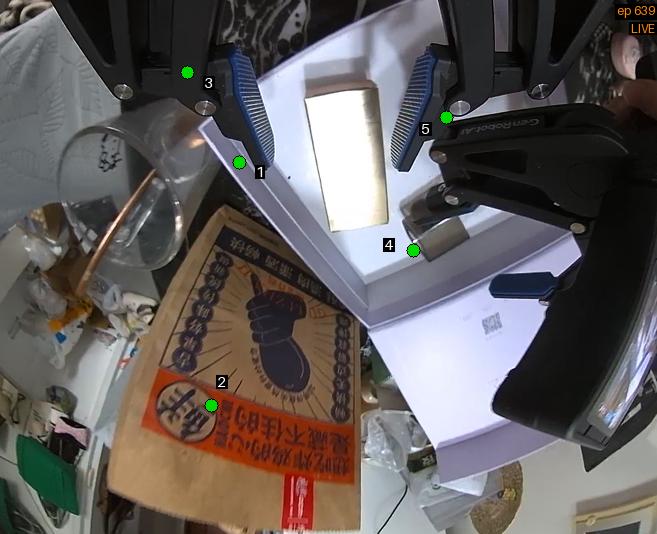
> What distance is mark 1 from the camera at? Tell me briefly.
Maybe 6.7 inches.
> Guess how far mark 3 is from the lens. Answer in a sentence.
Its depth is about 2.0 inches.
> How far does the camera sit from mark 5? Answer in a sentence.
The depth is 3.0 inches.
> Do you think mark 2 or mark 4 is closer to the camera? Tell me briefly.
Going with mark 2.
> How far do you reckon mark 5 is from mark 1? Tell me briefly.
Around 5.3 inches.
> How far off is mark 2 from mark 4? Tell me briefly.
Just about 8.7 inches.
